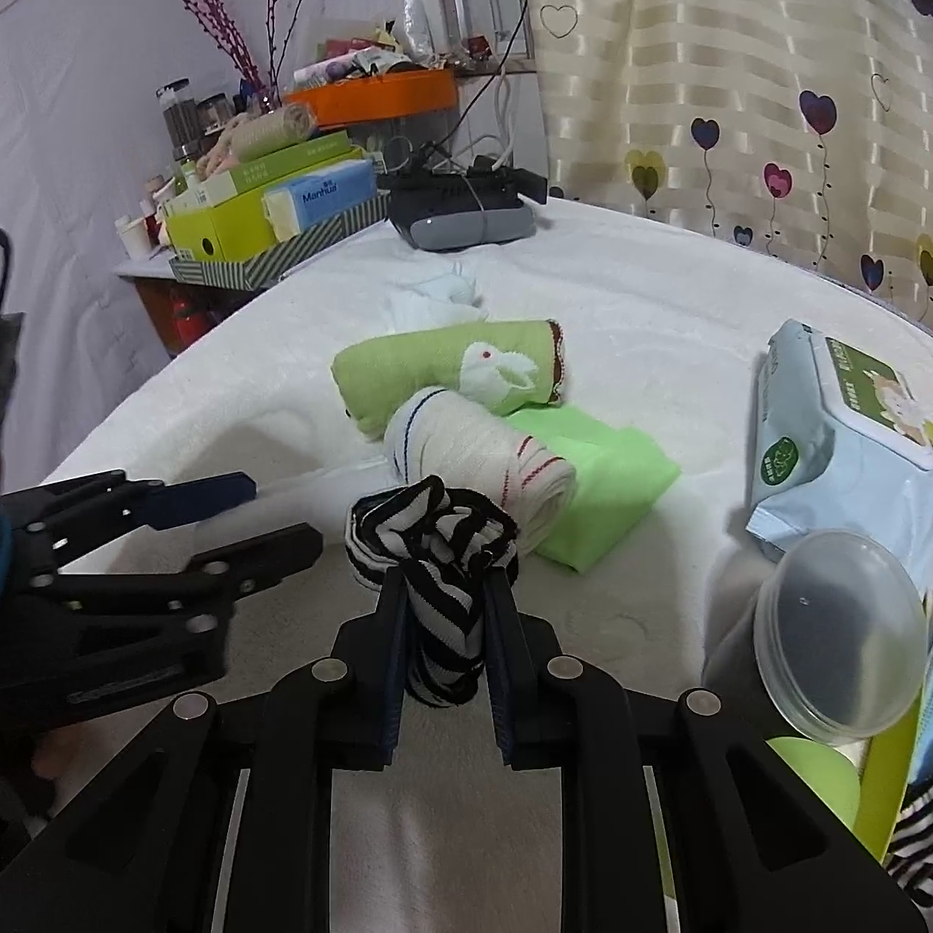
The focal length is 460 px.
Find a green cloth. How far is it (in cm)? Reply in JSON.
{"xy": [506, 366], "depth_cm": 20.9}
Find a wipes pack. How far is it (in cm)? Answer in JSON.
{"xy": [831, 449], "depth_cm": 12.0}
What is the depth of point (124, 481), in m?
0.173
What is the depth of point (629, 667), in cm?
14.7
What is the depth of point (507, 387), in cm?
21.6
